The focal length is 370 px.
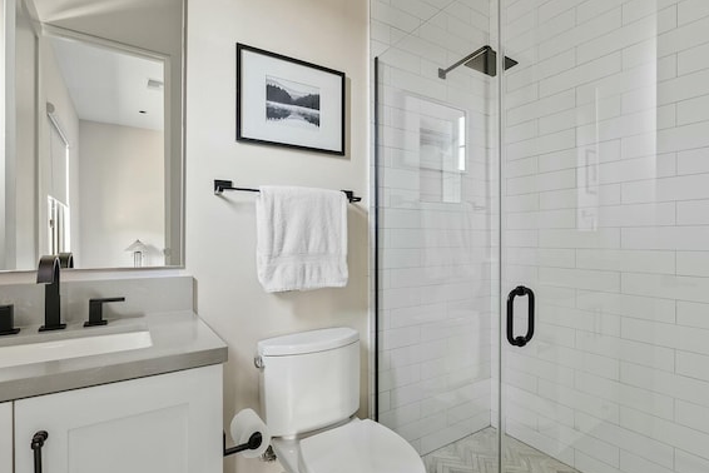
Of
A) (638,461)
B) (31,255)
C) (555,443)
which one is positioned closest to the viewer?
(31,255)

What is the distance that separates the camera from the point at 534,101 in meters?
1.70

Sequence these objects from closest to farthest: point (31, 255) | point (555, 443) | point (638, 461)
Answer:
point (31, 255), point (638, 461), point (555, 443)

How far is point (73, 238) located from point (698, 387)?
220cm

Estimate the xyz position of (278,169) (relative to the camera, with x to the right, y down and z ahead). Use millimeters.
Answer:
(-312, -278, 1578)

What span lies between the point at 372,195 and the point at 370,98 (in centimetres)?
48

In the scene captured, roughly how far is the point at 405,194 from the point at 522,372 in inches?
40.3

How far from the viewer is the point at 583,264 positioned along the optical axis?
1.56m

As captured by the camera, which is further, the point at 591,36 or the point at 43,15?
the point at 591,36

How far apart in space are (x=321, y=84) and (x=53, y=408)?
145 centimetres

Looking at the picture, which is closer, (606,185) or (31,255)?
(31,255)

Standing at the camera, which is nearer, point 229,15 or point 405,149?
point 229,15

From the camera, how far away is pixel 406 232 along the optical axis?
1.79 meters

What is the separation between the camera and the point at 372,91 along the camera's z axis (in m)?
1.85

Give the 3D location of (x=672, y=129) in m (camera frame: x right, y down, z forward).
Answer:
(1.16, -0.39, 1.32)

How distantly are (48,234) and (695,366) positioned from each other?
2.22 meters

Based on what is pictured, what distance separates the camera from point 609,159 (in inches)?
58.4

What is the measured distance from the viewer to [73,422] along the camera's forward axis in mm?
782

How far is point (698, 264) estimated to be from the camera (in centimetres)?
124

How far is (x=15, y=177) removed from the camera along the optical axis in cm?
119

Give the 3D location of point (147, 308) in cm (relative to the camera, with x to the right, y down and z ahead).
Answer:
(-71, 25, 131)

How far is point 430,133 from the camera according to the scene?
5.58 feet

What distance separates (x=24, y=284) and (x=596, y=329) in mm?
2060
